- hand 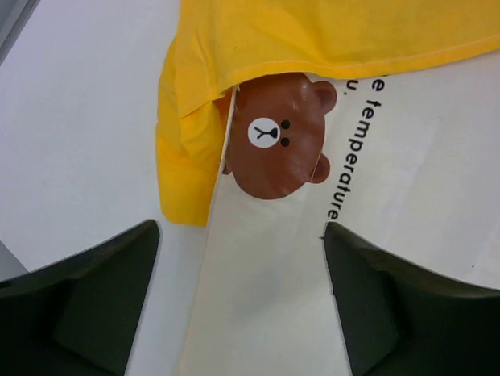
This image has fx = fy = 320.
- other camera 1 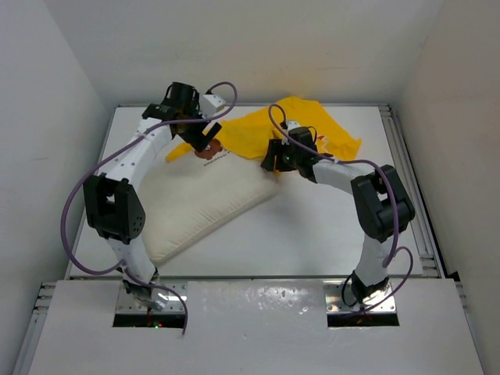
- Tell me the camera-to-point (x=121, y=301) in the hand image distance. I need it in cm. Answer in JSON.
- {"result_cm": 11.0}
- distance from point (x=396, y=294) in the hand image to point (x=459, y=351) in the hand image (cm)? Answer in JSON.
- {"result_cm": 1.9}
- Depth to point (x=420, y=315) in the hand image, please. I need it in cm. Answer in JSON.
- {"result_cm": 6.5}
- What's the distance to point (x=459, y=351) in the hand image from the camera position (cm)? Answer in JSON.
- {"result_cm": 5.7}
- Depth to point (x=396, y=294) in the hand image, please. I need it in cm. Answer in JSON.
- {"result_cm": 7.6}
